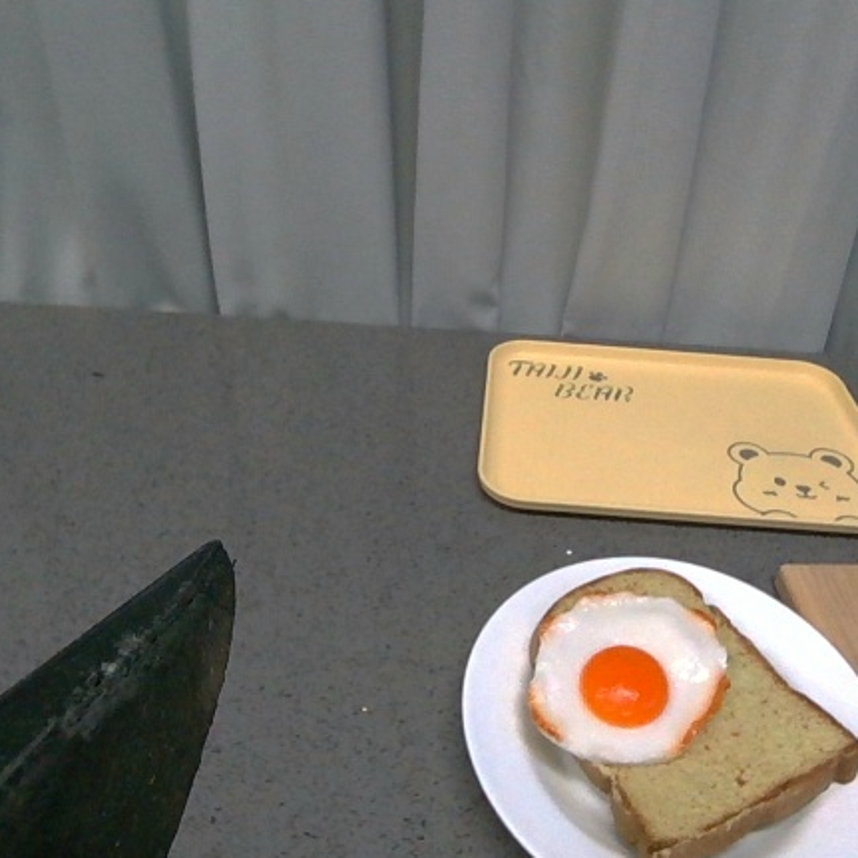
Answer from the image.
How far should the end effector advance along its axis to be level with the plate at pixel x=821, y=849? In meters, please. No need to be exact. 0.12 m
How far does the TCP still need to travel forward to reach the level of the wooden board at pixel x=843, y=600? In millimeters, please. 278 mm
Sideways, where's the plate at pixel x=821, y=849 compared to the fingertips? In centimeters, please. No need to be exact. right: 13 cm
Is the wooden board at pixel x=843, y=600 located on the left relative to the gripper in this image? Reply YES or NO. NO
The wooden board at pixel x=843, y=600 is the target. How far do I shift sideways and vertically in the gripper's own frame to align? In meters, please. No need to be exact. right: 0.20 m; down: 0.26 m
